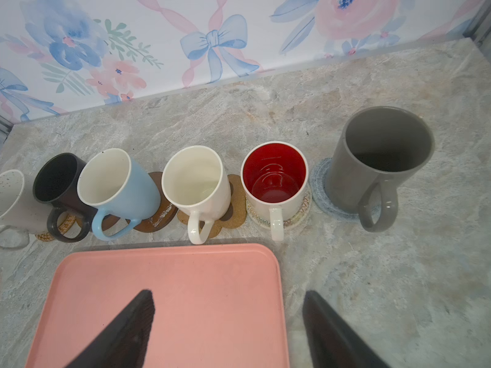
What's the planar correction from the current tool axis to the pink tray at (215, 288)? 23 mm left; 175 mm down
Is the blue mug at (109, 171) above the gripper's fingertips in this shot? yes
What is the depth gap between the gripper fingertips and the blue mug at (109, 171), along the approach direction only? 240 mm
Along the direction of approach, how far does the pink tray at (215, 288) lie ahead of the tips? 146 mm
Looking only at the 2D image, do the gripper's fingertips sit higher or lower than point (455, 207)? lower
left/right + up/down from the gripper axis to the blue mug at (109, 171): 195 mm left; 43 mm down
